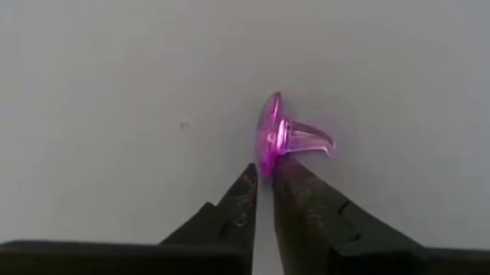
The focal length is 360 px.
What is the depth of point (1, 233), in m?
0.119
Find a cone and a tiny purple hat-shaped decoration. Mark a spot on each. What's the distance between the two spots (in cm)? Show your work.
Cone: pixel (312, 141), depth ~ 10.3 cm
Tiny purple hat-shaped decoration: pixel (289, 135), depth ~ 10.3 cm
Difference in the image plane ~ 0.6 cm
Depth difference = 10.3 - 10.3 = 0.0 cm
Total distance = sqrt(difference in the image plane**2 + depth difference**2) = sqrt(0.6**2 + 0.0**2) = 0.6 cm
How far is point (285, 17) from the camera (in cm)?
10.6
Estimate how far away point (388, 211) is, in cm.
9.9
